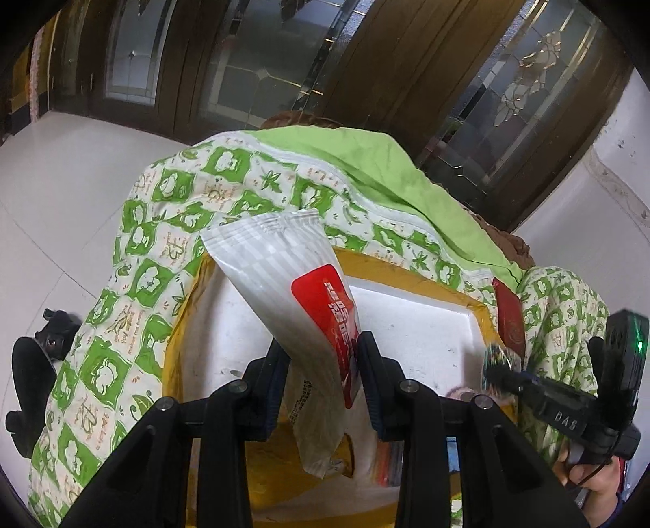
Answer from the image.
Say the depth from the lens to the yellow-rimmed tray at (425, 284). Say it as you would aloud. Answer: Twenty-two centimetres.
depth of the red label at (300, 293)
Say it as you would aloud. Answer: Nine centimetres.
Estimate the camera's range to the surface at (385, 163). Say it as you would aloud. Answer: Thirty-one centimetres.
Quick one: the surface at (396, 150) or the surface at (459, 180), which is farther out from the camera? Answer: The surface at (459, 180).
